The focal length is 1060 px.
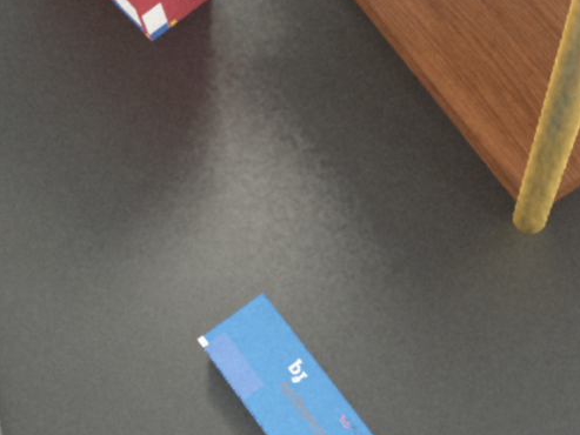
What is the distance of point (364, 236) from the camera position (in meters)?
0.650

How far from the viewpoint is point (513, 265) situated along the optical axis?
2.081 ft

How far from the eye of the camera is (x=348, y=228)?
65.3cm

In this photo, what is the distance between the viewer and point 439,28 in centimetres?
68.0

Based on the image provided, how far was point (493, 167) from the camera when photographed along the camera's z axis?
0.651m

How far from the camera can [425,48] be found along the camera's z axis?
67.5 centimetres

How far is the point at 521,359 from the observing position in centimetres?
61.2

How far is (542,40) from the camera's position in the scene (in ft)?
2.198

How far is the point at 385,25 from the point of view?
0.687 metres
